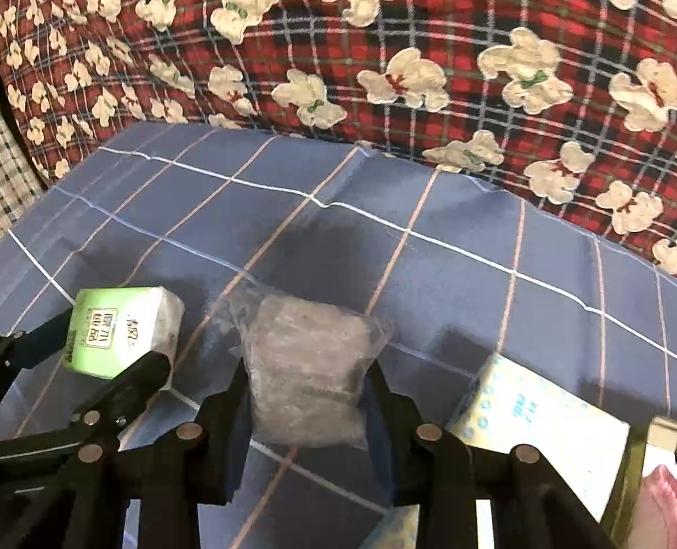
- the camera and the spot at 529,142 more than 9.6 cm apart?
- Yes
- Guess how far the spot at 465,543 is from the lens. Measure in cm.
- ~4 cm
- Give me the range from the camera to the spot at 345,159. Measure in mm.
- ~313 mm
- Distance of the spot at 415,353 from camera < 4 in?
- No
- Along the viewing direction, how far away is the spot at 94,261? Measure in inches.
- ~9 in
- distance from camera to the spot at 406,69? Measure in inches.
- ~9 in
